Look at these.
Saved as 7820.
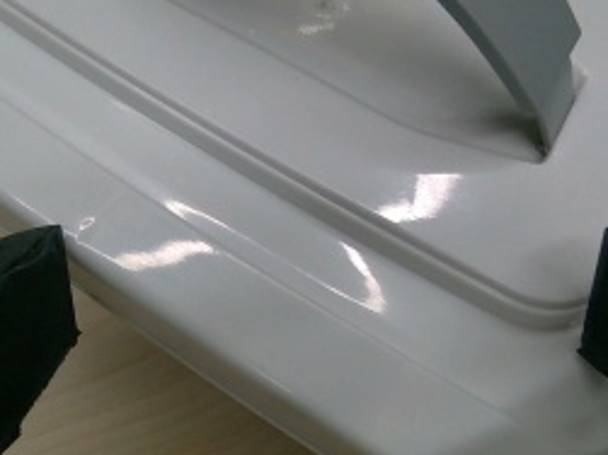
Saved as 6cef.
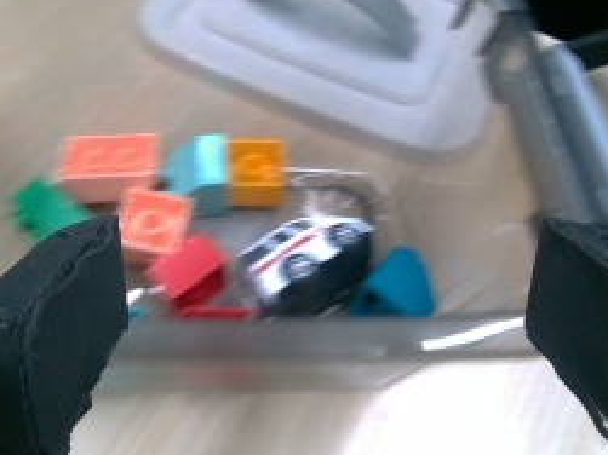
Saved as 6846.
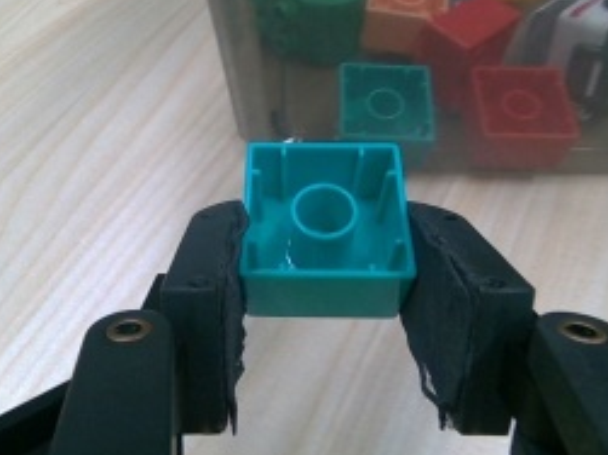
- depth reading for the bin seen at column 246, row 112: 175 millimeters
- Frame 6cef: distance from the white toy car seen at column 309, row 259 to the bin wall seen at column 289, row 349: 105 millimeters
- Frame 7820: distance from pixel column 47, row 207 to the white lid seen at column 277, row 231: 45 millimeters
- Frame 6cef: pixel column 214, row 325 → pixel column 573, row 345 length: 78 millimeters
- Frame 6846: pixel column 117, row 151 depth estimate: 205 millimeters
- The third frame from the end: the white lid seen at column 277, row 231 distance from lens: 109 millimeters
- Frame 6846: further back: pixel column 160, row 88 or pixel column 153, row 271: pixel column 160, row 88
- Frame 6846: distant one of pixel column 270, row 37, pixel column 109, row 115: pixel column 109, row 115
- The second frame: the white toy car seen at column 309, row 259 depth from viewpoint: 232 millimeters
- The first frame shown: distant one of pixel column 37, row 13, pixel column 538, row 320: pixel column 37, row 13
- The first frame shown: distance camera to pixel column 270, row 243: 107 millimeters
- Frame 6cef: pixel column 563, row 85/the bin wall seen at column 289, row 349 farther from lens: pixel column 563, row 85
